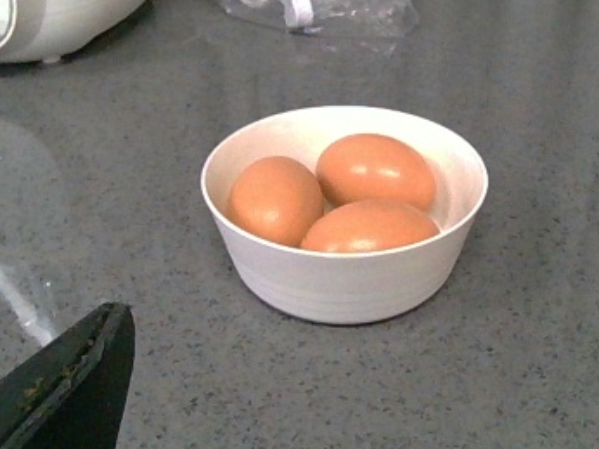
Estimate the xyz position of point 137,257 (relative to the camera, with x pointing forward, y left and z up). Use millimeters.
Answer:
(325, 74, -15)

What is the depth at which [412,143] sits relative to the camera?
325 millimetres

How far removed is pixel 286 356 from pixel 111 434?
0.569 feet

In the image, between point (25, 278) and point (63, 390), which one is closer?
point (63, 390)

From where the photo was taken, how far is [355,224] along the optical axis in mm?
266

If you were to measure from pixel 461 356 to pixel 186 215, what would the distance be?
0.16 metres

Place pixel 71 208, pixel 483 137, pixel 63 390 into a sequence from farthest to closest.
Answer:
1. pixel 483 137
2. pixel 71 208
3. pixel 63 390

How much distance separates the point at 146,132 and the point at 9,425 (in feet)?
1.20

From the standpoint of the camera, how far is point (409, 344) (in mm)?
271

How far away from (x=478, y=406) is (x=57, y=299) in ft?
0.59

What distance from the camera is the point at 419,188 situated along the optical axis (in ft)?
1.00

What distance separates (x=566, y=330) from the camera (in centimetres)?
27.4

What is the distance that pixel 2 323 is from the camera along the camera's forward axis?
291 millimetres

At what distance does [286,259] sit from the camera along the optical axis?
0.25 metres

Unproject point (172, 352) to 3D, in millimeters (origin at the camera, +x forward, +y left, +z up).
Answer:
(274, 49, -49)

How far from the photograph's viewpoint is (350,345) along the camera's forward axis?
272mm

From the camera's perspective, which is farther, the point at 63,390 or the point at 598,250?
the point at 598,250

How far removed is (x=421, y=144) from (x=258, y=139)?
77mm

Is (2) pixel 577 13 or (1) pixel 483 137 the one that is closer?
(1) pixel 483 137

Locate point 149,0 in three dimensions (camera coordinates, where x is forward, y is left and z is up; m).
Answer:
(0.652, 0.142, 0.213)

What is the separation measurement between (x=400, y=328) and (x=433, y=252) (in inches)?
1.50

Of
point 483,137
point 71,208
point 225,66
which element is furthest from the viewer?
point 225,66

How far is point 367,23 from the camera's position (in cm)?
56.1
